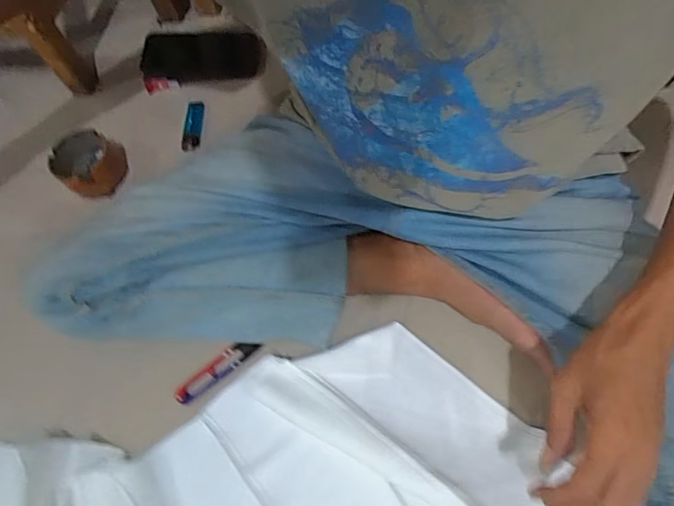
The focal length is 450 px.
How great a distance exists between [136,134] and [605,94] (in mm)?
651

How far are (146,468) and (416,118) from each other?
1.415 feet

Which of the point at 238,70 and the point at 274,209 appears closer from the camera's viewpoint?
the point at 274,209

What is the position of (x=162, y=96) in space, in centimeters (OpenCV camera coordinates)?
(-28.2, -25.2, 72.7)

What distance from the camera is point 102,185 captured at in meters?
0.614

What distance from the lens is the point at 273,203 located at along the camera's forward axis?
0.462 meters

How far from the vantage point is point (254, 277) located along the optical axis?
1.556 ft

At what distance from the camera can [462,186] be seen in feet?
1.155

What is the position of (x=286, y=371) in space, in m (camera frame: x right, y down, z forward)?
(-0.054, 0.126, 0.486)

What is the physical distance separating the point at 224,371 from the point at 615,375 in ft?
1.224

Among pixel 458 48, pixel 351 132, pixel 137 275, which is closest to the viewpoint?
pixel 458 48

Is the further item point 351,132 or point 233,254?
point 233,254

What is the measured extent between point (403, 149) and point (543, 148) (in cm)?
11.8

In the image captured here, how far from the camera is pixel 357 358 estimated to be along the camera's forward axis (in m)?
0.486

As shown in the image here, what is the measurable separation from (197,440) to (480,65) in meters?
0.444

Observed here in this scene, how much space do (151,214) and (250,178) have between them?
0.110 m

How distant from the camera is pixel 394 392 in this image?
1.524ft

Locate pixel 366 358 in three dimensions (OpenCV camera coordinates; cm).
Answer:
(3.1, 11.3, 48.4)

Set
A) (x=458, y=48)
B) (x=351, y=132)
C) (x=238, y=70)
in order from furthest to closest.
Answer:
1. (x=238, y=70)
2. (x=351, y=132)
3. (x=458, y=48)

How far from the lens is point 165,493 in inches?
18.12

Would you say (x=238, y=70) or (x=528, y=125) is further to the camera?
(x=238, y=70)

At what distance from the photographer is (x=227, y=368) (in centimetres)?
50.5

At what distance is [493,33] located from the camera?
0.264 metres
